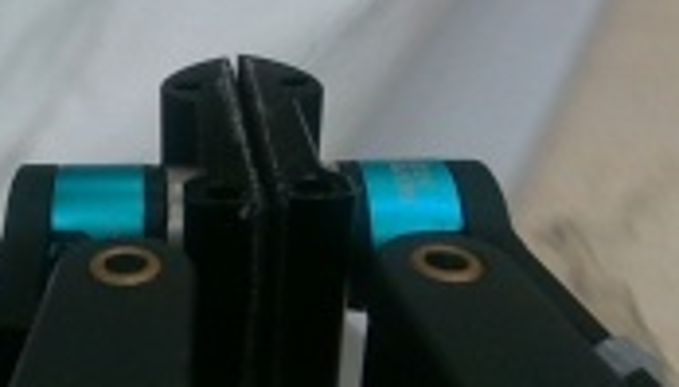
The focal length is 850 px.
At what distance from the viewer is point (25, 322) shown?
7.3cm

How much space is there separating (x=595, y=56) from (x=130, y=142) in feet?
0.389

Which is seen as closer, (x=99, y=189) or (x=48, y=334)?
(x=48, y=334)

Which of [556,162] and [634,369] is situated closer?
[634,369]

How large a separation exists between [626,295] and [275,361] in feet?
0.360

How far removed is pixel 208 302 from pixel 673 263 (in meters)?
0.126

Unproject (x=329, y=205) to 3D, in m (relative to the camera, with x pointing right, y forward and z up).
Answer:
(-0.001, 0.084, -0.001)

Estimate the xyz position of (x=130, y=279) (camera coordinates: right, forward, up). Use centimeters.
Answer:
(-1.8, 7.1, -0.7)

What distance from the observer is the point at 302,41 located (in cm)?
21.1

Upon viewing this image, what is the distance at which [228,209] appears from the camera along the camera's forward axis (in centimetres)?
8.3

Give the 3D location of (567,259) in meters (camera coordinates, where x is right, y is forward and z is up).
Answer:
(0.044, 0.187, -0.013)

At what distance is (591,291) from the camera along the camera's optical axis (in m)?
0.180

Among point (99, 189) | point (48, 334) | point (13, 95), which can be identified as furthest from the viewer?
point (13, 95)

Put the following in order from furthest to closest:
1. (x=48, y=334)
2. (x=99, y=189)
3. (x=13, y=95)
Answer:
(x=13, y=95)
(x=99, y=189)
(x=48, y=334)

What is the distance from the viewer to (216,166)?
0.090 meters

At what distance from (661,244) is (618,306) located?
19 mm

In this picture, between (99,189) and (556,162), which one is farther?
(556,162)

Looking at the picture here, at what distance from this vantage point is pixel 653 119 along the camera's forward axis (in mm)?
213

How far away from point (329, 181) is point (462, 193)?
1.4 centimetres

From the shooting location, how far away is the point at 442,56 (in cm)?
20.6

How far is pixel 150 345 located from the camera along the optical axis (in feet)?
0.207

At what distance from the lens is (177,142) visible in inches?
4.33
